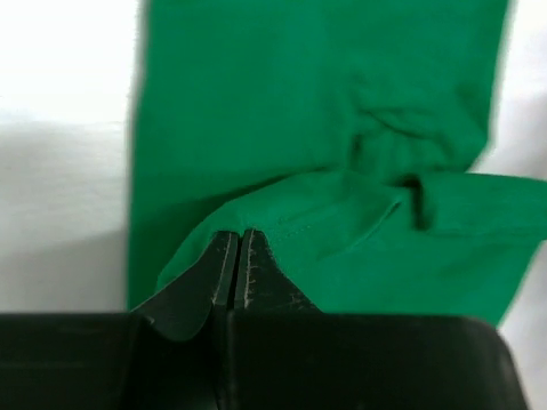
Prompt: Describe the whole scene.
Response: A piece of green fabric with folds and creases lies on a pale surface. A black gripper reaches in from the bottom of the picture, with its tips close together at the fabric. The view is a little blurry.

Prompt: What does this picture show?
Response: It shows a close view of a black gripper at a creased green cloth on a pale surface.

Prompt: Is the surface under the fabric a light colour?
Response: Yes, the surface is white or pale grey.

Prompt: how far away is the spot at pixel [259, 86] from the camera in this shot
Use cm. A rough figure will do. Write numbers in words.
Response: nineteen centimetres

